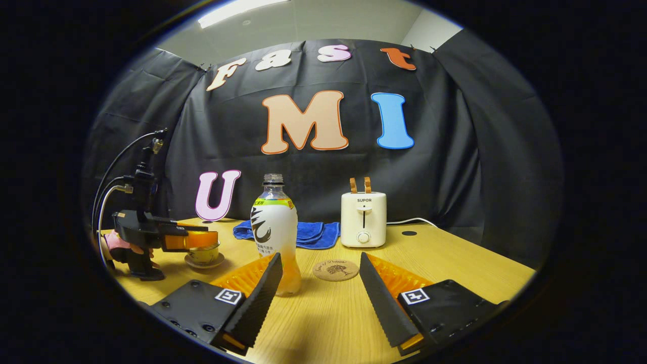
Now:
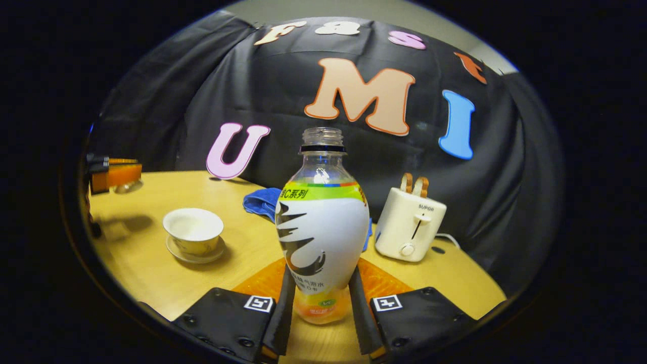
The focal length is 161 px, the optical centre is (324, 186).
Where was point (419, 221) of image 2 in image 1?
[363, 212]
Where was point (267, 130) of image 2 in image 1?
[238, 173]
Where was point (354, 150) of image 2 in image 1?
[308, 173]
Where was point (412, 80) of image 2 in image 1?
[341, 95]
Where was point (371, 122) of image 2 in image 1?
[315, 145]
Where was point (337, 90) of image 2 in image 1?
[282, 125]
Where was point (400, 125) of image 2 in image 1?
[339, 140]
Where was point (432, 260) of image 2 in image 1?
[400, 242]
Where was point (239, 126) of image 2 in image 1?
[215, 174]
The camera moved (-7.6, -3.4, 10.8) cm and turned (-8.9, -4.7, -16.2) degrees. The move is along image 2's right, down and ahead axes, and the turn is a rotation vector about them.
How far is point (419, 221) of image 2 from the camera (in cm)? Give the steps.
Match in image 1: (363, 212)
Lens distortion: too large to triangulate
Depth ≈ 26.7 cm
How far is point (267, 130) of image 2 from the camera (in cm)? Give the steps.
Match in image 1: (238, 173)
Lens distortion: too large to triangulate
Depth ≈ 57.2 cm
